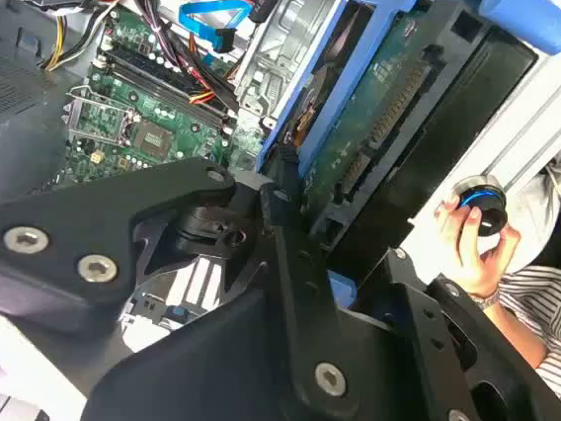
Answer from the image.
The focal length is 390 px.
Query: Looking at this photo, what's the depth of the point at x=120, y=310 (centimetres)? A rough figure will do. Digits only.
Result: 7
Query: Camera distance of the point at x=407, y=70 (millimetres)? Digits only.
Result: 94
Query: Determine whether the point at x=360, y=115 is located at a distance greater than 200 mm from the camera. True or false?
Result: false
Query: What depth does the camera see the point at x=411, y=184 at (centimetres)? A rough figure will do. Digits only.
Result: 10
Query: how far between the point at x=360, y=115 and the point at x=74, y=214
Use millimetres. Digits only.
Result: 77
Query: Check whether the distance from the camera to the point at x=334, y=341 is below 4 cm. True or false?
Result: false
